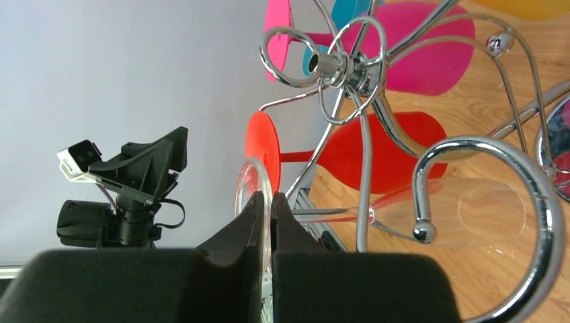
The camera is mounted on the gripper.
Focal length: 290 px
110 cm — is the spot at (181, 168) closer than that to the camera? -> yes
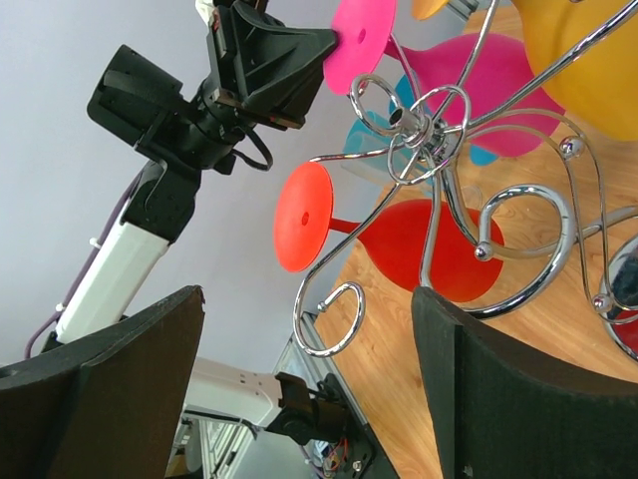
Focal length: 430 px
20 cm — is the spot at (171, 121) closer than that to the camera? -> no
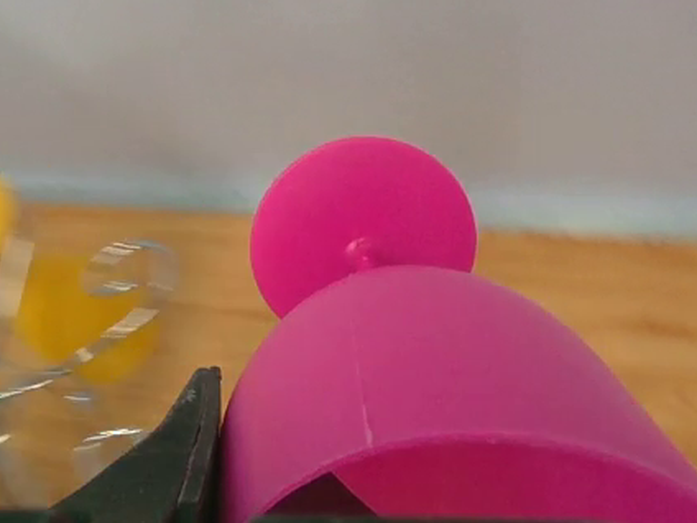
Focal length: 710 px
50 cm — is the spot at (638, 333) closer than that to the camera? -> no
